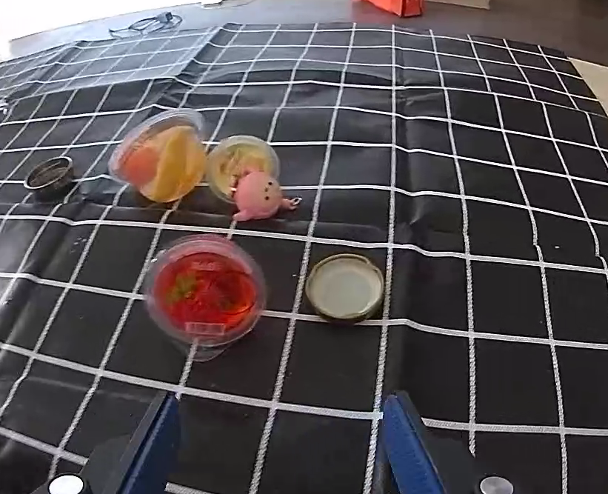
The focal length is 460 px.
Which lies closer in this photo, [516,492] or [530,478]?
[516,492]

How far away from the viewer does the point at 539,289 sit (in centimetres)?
23.9

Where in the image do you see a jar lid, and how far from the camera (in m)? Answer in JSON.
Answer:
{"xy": [344, 288], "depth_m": 0.240}

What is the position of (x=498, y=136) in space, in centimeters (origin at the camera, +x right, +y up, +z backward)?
(15.9, 9.3, -34.4)

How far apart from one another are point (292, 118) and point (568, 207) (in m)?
0.23

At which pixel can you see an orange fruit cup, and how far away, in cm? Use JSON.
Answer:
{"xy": [161, 155], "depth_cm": 27.6}

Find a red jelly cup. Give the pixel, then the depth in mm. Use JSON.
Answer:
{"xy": [206, 294], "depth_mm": 213}

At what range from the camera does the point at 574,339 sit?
0.707 ft

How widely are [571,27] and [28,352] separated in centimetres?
252.3

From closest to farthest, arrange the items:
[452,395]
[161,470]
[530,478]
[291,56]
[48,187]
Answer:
[161,470], [530,478], [452,395], [48,187], [291,56]

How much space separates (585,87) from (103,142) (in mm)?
504

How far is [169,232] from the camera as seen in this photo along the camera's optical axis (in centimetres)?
28.3

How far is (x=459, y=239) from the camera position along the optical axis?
26.7 centimetres

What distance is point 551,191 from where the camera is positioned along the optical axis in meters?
0.30

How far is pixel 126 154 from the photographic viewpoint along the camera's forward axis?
0.27 m

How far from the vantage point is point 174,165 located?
0.914ft

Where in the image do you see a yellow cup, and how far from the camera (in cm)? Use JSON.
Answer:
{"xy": [242, 162], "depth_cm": 28.8}

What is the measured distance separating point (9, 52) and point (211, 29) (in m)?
2.42

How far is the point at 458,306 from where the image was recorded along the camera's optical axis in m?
0.24

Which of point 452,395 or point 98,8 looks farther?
point 98,8

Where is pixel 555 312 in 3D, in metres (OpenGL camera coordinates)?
(0.143, -0.034, -0.228)
